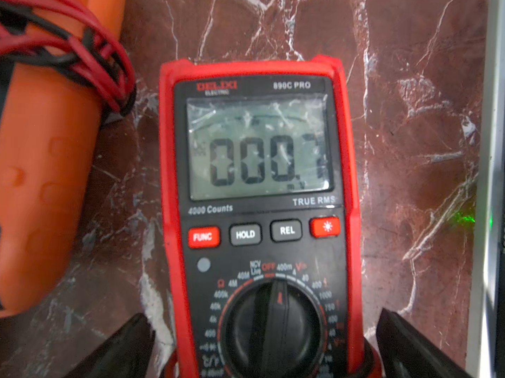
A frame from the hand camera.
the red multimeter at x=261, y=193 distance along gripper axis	1.6 centimeters
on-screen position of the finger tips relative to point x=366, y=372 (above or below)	above
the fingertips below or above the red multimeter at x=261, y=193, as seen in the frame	below
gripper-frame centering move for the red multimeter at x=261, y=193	0.1 centimeters left, then 4.6 centimeters up
